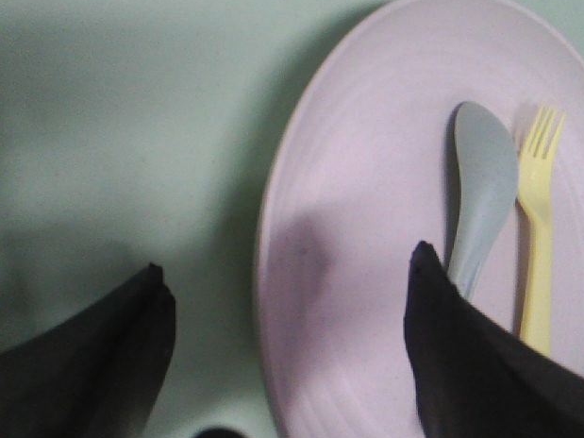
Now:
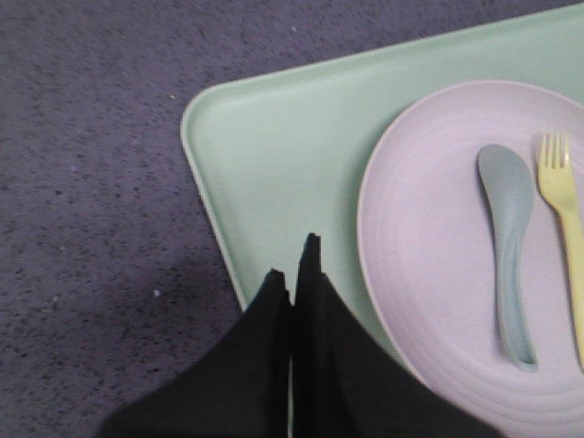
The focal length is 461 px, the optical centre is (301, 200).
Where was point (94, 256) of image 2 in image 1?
out of view
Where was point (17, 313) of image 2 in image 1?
out of view
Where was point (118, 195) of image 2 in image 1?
out of view
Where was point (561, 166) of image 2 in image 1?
[544, 156]
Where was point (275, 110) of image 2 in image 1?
out of view
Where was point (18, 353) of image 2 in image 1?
out of view
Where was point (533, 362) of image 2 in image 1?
out of view
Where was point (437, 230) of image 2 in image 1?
[376, 221]
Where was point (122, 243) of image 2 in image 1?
out of view
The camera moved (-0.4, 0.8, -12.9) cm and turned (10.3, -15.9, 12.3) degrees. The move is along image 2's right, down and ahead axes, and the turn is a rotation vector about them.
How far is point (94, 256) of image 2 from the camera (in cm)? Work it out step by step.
Match in image 1: out of view, so can't triangulate
Estimated depth ≈ 25.1 cm
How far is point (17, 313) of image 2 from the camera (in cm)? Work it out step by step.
Match in image 1: out of view, so can't triangulate
Estimated depth ≈ 23.5 cm
